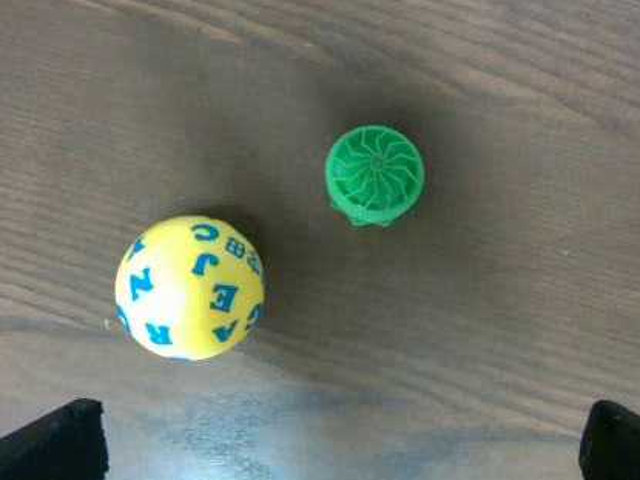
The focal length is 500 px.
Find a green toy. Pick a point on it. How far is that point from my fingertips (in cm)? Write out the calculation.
Where the fingertips would meet: at (332, 428), depth ≈ 9.5 cm
Green toy: at (375, 173), depth ≈ 25.7 cm
Ahead = object depth - fingertip depth = 25.7 - 9.5 = 16.2 cm
Right of the fingertips ≈ 2.0 cm
Down from the fingertips ≈ -7.3 cm
Total distance = √(ahead² + right² + down²) = √(16.2² + 2.0² + (-7.3)²) = 17.9 cm
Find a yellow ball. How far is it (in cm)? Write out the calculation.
Location: (190, 273)
Opposite edges: (116, 287), (262, 287)
Size in the image = 262 - 116 = 146 px
Real size ≈ 6.1 cm
Distance from the camera = focal length · real size / size in the image = 500 · 6.1 / 146 = 20.9 cm
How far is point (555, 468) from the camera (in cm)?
26.0
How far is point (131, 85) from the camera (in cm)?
28.7
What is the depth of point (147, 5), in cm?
29.9
